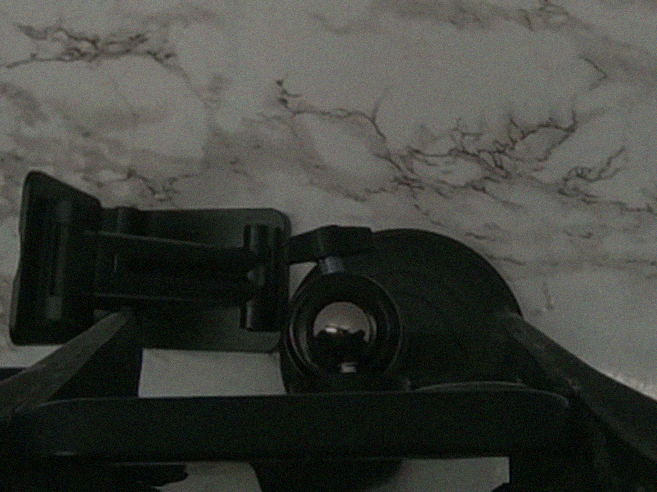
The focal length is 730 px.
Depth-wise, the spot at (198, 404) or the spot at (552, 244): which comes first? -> the spot at (198, 404)
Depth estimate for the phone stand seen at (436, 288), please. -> approx. 32.7cm
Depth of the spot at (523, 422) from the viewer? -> approx. 8.6cm
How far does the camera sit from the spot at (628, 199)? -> approx. 32.4cm
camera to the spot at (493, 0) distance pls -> approx. 35.1cm
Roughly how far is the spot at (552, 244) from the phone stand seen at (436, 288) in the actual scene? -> approx. 5.7cm
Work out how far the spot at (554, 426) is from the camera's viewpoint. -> approx. 8.7cm
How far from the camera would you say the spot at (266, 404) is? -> approx. 8.7cm
